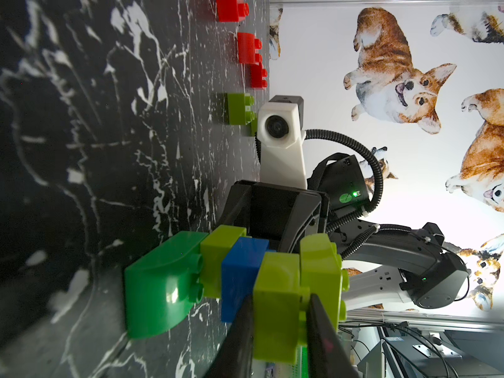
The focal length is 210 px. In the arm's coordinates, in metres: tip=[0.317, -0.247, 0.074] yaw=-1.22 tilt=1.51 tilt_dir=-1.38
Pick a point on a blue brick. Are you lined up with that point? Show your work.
Blue brick: at (241, 263)
Where the gripper would land if lowered vertically: (176, 298)
Offset right in the image ≈ 0.015 m
Offset up in the image ≈ 0.005 m
Image right, in the arm's axes = (cos(yaw), sin(yaw)) = (cos(-1.22), sin(-1.22)) = (0.344, -0.939)
Image up, in the arm's axes = (-sin(yaw), cos(yaw)) = (0.939, 0.344)
Move = offset right · image right + offset up · image up = 0.015 · (0.344, -0.939) + 0.005 · (0.939, 0.344) = (0.010, -0.012) m
Goal = tip + move = (0.317, -0.247) + (0.010, -0.012) = (0.327, -0.259) m
Length of the move = √(0.010² + (-0.012)²) = 0.016 m
Lined up (within 0.02 m)? 0.016 < 0.02, so yes
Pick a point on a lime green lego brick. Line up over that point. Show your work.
Lime green lego brick: at (216, 246)
Where the gripper would land if lowered vertically: (176, 298)
Offset right in the image ≈ 0.026 m
Offset up in the image ≈ 0.003 m
Image right, in the arm's axes = (cos(yaw), sin(yaw)) = (cos(-1.22), sin(-1.22)) = (0.344, -0.939)
Image up, in the arm's axes = (-sin(yaw), cos(yaw)) = (0.939, 0.344)
Move = offset right · image right + offset up · image up = 0.026 · (0.344, -0.939) + 0.003 · (0.939, 0.344) = (0.012, -0.023) m
Goal = tip + move = (0.317, -0.247) + (0.012, -0.023) = (0.329, -0.270) m
Length of the move = √(0.012² + (-0.023)²) = 0.026 m
Lined up before the move (within 0.02 m)? 0.026 ≥ 0.02, so no
